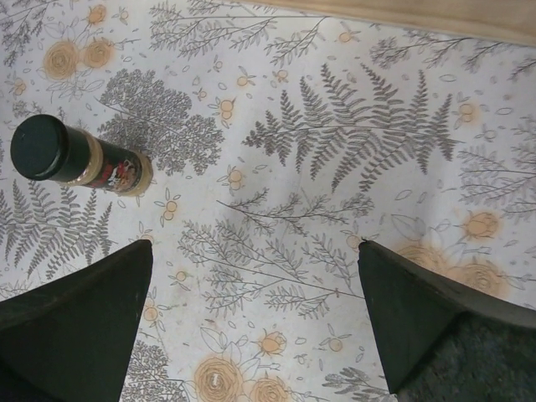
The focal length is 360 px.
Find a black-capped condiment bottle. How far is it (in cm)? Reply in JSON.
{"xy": [59, 154], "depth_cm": 21.2}
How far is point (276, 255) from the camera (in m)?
0.281
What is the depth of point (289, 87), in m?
0.291
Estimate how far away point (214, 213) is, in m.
0.296
